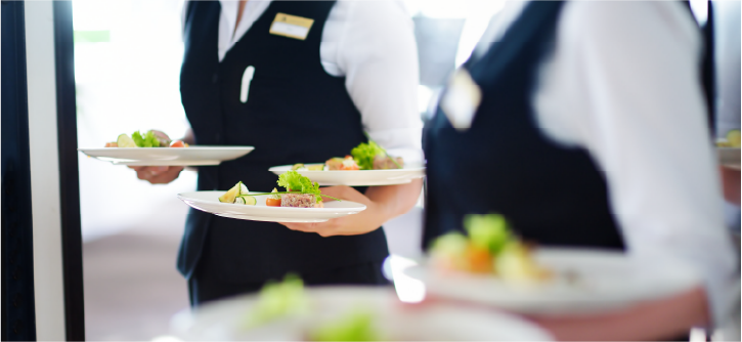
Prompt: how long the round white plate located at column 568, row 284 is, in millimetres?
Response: 235

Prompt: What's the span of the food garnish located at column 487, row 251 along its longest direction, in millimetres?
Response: 108

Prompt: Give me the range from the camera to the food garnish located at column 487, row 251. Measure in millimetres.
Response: 498

